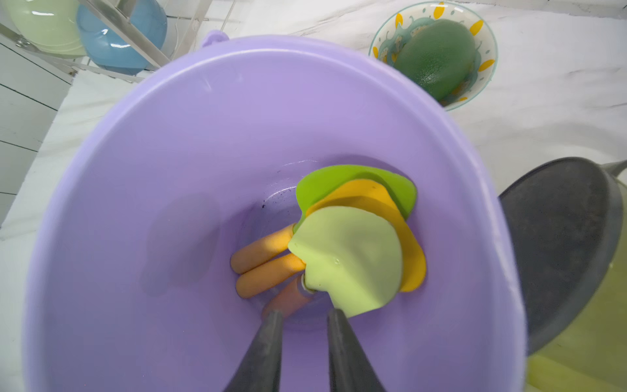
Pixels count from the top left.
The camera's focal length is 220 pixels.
[request] How much lateral travel brings the tool tip in line with the patterned bowl at (486, 40)? Give it in mm.
[reply] 180 millimeters to the right
[request] how far left right up down to get on the dark green fruit at (438, 57)
Give it in mm.
[reply] 126 millimeters to the right, 105 millimeters up
[request] Work out how far left or right the lilac bucket at (236, 55) is from the claw. Give it in mm.
[reply] 34 millimeters to the left
[request] What's the approach-axis offset to the dark green fruit at (438, 57) from the fingertips? Give it in mm.
[reply] 180 millimeters
